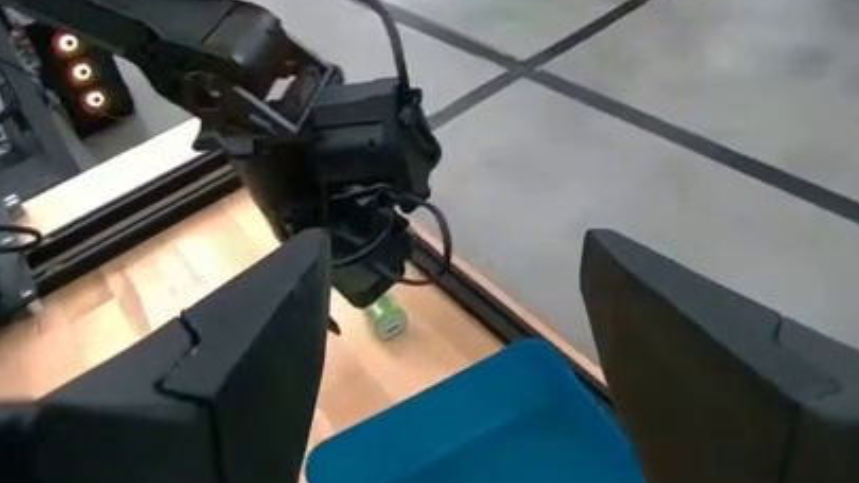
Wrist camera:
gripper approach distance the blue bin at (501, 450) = 11.4 inches
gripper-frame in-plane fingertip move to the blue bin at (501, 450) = 2.4 inches right, then 12.9 inches down
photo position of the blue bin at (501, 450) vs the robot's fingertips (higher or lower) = lower
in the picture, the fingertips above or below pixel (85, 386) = above
